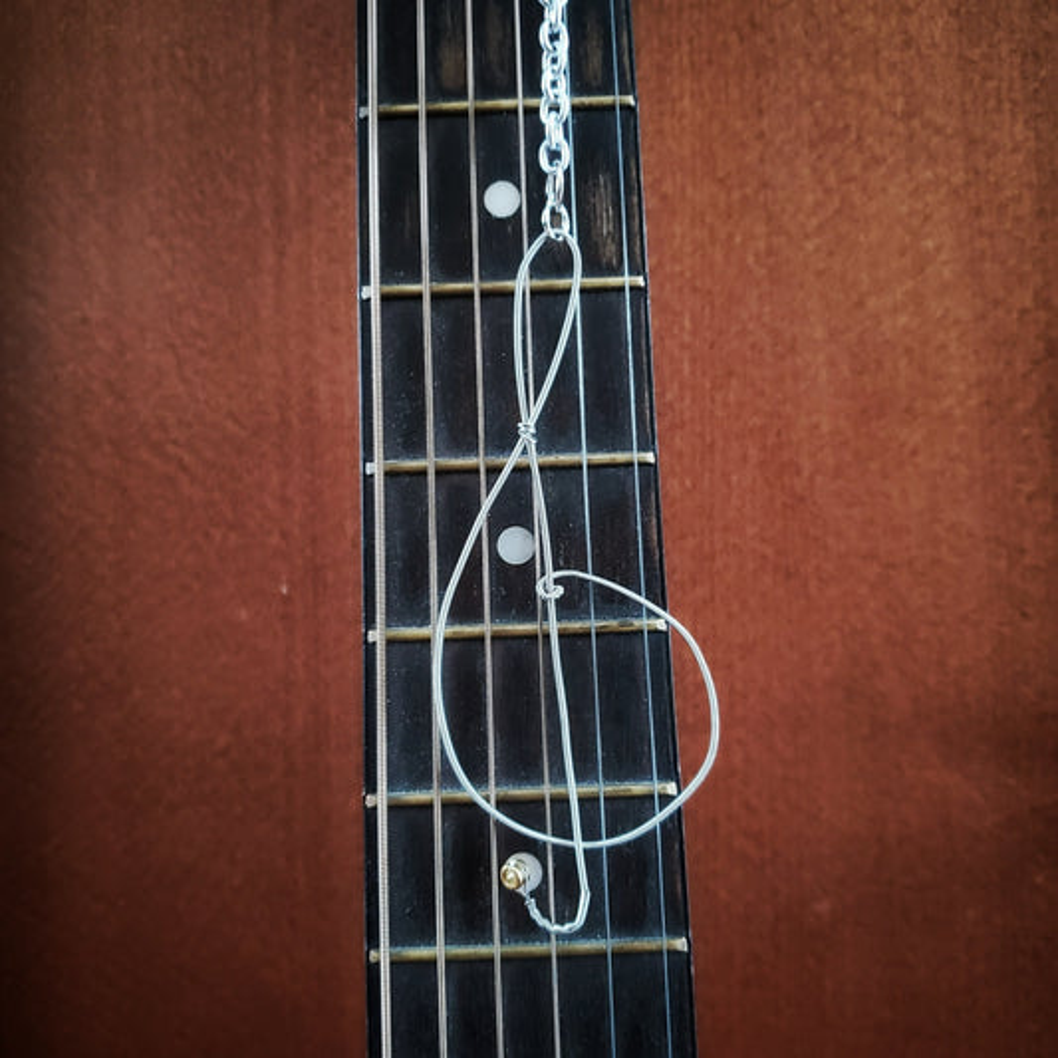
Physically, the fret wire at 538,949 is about 0.050 m in length.
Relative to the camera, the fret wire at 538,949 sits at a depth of 0.269 m.
